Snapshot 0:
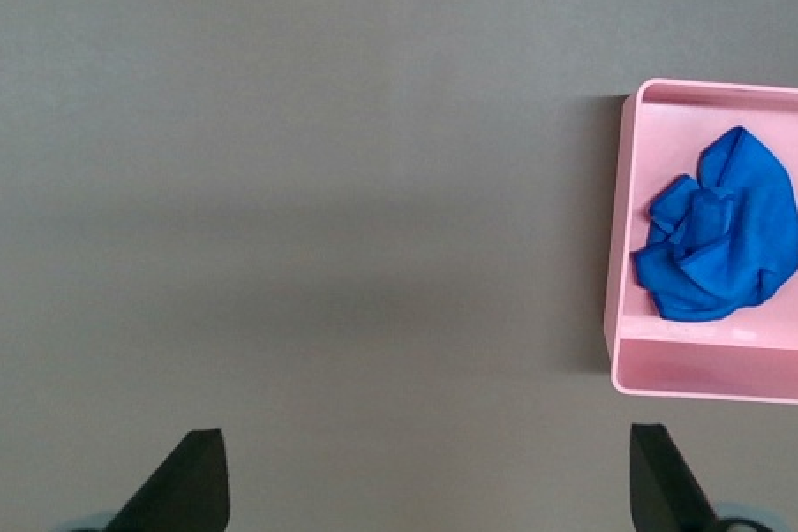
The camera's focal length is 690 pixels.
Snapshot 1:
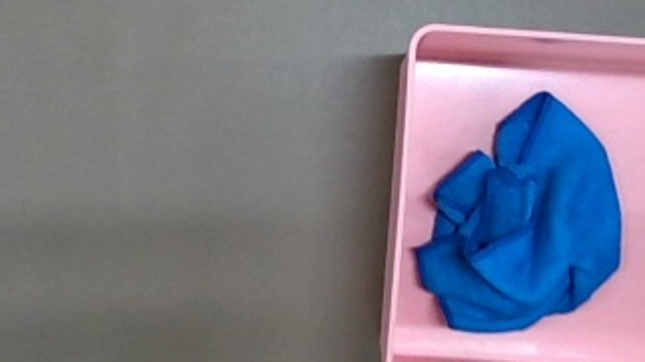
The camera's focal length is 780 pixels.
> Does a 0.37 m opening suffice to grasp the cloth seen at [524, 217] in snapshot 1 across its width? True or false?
true
